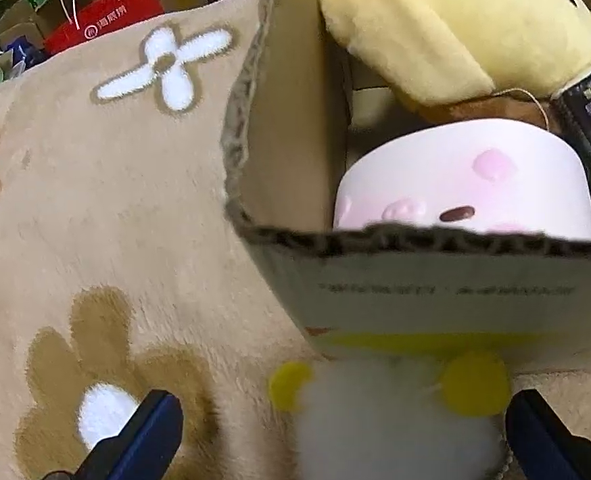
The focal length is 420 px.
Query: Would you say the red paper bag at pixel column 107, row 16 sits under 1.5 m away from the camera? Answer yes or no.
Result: yes
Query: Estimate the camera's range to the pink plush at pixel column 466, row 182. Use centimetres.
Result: That's 8.7 cm.
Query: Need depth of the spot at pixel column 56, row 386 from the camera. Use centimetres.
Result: Estimated at 16.1 cm.
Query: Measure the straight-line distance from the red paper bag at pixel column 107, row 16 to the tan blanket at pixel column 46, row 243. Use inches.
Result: Close to 26.0 in.
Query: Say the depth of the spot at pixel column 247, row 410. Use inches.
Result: Around 5.5 in.
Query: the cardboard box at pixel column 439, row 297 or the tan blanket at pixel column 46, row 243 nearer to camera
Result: The cardboard box is closer to the camera.
